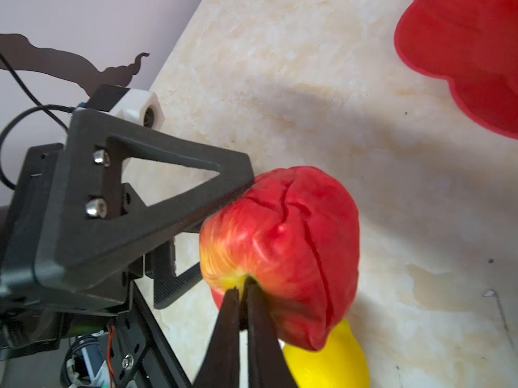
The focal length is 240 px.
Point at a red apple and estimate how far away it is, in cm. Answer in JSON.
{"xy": [285, 237], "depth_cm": 8.6}
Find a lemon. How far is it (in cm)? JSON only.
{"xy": [332, 367], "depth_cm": 15.6}
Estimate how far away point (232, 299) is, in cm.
8.6
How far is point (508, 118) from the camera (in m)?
0.166
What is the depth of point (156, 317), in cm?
31.6
